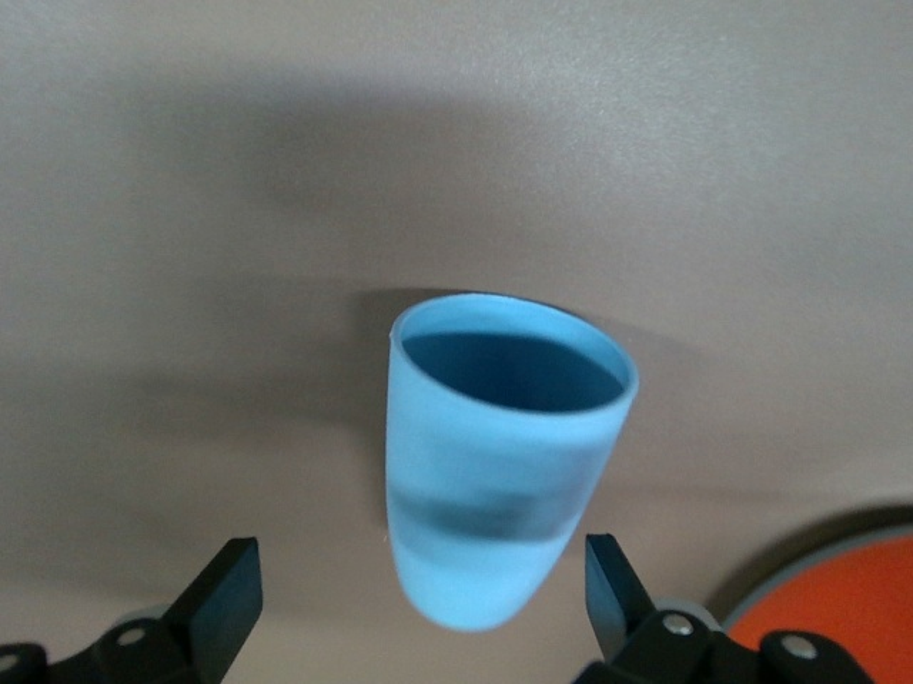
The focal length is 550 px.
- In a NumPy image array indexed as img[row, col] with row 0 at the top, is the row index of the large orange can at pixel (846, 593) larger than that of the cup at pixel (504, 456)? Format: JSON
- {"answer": "yes"}
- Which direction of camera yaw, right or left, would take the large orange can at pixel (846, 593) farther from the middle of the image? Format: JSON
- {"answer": "left"}
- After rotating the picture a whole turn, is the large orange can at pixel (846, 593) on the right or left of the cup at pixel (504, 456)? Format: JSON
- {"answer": "right"}
